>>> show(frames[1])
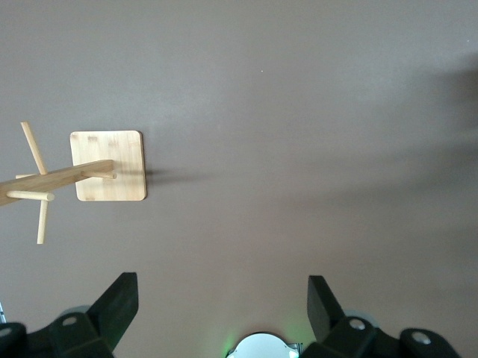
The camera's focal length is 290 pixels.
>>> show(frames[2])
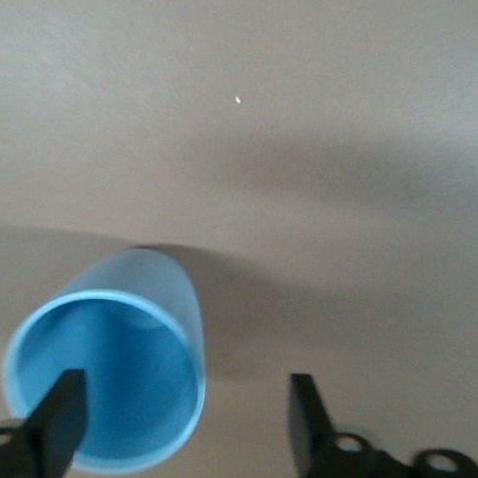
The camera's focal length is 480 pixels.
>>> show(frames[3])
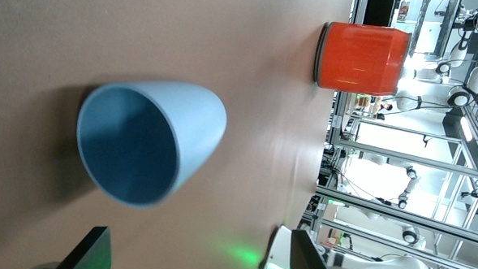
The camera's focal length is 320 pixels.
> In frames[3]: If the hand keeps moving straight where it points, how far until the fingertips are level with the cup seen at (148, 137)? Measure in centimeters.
9.2 cm.
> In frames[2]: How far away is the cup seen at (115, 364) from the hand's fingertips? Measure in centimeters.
10.1 cm.
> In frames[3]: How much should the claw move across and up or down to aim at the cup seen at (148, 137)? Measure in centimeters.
4.7 cm left, 4.7 cm up.
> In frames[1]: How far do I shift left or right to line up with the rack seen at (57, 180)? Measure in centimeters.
27.6 cm left.
